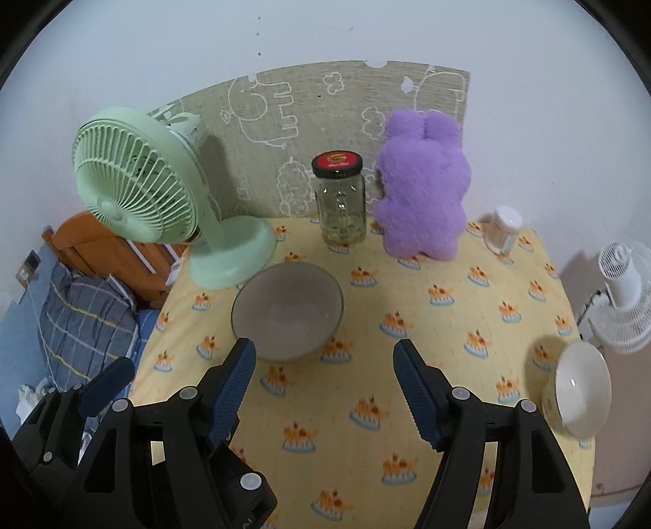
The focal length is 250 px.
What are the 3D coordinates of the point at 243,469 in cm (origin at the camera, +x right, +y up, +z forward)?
(-2.6, -6.2, 6.1)

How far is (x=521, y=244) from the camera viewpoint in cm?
36.5

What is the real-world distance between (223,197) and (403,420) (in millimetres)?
491

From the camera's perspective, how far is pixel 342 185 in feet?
1.05

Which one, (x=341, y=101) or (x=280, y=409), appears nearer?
(x=280, y=409)

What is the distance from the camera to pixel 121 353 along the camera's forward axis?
60.8 centimetres

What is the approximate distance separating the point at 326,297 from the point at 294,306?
0.161 ft

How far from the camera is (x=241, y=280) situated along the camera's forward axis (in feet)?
1.27

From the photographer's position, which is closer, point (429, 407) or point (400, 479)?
point (429, 407)

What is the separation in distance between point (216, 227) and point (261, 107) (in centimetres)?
21.1

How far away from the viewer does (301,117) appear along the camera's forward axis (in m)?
0.33

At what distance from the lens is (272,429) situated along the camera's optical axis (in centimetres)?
24.6

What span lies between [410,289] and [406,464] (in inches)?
9.14

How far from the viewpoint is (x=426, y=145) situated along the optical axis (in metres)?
0.29

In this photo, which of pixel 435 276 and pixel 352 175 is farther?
pixel 435 276

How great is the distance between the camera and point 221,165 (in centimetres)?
40.6

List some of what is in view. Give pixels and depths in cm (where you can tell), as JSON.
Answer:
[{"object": "green fan", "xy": [134, 179], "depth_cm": 17.7}, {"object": "purple plush toy", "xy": [423, 191], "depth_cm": 29.9}, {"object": "grey bowl", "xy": [287, 311], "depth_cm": 30.8}, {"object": "counter", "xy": [434, 353], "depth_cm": 27.9}, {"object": "white bowl", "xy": [580, 393]}, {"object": "lidded glass jar", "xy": [341, 200]}]

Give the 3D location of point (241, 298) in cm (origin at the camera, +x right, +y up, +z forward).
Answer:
(-9.7, -2.4, 28.5)
